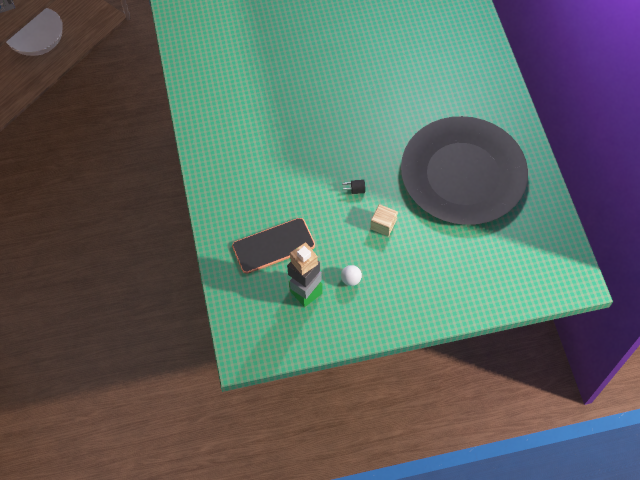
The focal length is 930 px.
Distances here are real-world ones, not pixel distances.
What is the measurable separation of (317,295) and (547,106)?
0.847 meters

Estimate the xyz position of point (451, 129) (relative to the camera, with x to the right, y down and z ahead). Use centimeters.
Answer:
(27.6, -23.2, 195.4)

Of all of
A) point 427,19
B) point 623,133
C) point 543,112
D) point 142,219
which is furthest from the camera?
point 142,219

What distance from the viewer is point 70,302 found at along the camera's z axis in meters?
2.591

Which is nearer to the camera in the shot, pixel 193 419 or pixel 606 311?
pixel 606 311

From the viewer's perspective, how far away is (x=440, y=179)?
6.267ft

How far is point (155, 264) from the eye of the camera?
2.641 m

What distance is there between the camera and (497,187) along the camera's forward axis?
1900 millimetres

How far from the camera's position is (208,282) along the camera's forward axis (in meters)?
1.816

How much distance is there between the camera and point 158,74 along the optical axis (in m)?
2.944

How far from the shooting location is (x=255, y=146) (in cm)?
195.7

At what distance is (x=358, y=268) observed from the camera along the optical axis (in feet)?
5.886

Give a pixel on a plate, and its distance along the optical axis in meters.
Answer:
[464,170], 1.919 meters

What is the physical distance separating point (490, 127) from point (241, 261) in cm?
59.3

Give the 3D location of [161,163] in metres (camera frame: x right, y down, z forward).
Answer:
(-0.475, -0.229, 2.794)

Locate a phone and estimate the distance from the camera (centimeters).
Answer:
(271, 245), 184.2 centimeters

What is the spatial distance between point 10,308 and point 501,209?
1442mm

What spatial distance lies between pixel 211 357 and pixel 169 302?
8.05 inches

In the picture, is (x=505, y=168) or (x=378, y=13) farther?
(x=378, y=13)
